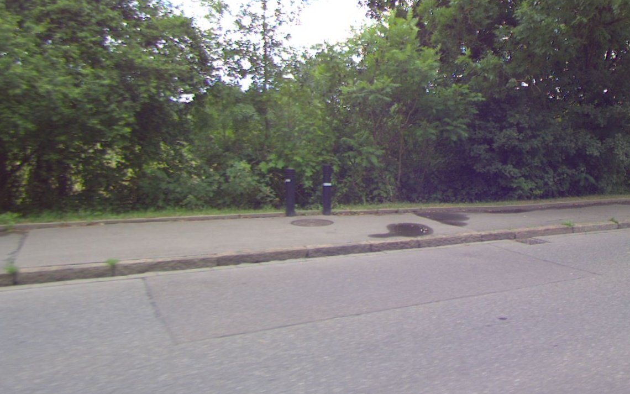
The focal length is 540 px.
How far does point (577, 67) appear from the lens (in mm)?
15998

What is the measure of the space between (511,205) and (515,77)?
3154 millimetres

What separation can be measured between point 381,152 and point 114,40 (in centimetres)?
604

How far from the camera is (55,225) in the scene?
840 cm

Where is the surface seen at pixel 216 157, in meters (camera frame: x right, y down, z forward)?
(-2.05, -0.84, 12.05)

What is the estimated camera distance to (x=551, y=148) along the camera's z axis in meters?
13.7

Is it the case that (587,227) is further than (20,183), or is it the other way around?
(20,183)

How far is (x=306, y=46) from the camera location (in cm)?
1236

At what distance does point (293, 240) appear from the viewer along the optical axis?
766cm

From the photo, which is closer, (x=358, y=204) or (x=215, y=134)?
(x=358, y=204)

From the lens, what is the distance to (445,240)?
830cm

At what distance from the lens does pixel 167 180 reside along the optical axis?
10547 millimetres

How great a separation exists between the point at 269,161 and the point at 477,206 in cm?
439

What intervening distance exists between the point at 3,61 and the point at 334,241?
5.51 m

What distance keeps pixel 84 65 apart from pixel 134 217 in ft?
8.39

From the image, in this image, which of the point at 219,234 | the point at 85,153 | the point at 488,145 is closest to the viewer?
the point at 219,234

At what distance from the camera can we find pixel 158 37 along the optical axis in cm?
1014

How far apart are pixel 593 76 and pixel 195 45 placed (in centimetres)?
1193

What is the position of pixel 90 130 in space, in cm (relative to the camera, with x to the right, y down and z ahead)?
(-351, -104, 927)

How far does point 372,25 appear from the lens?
11.2 meters

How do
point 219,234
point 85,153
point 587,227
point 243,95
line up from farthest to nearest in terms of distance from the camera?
point 243,95 > point 85,153 > point 587,227 > point 219,234

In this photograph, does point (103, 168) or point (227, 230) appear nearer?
point (227, 230)

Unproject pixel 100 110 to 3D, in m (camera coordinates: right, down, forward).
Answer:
(-3.31, -1.32, 9.08)
